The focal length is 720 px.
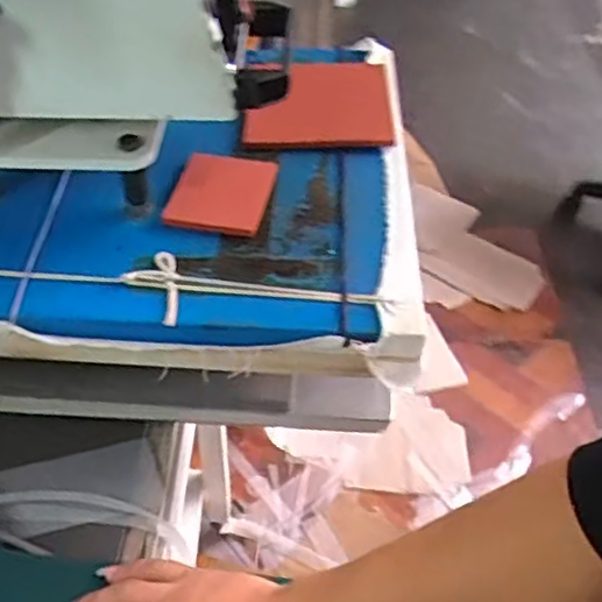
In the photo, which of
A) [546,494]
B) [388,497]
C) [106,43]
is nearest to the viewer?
[546,494]

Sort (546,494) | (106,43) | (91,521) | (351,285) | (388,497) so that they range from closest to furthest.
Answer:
1. (546,494)
2. (106,43)
3. (351,285)
4. (91,521)
5. (388,497)

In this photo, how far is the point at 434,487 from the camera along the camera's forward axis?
1.534 m

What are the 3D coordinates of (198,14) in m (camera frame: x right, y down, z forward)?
(-0.069, -0.191, 0.472)

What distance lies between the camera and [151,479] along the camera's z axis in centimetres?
66.2

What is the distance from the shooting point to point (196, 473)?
1264mm

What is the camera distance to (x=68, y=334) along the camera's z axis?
1.721ft

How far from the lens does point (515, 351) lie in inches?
71.98

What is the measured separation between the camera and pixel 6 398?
63.0 centimetres

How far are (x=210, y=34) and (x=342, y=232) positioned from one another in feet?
0.626

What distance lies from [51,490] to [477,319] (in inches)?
55.47

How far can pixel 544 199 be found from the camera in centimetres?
216.1

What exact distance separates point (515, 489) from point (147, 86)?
0.356 meters

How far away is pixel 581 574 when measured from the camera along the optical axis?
406mm

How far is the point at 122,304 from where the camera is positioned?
1.736 feet

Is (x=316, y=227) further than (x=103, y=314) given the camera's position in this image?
Yes

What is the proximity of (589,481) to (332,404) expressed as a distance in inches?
9.66

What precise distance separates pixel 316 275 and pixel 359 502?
102.7cm

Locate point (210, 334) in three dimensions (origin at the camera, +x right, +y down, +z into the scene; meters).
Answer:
(-0.067, 0.025, 0.524)

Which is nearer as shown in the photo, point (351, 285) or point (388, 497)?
point (351, 285)

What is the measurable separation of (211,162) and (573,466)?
37.7 cm

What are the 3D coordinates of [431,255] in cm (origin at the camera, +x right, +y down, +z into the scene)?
(34.0, -12.2, 197.8)
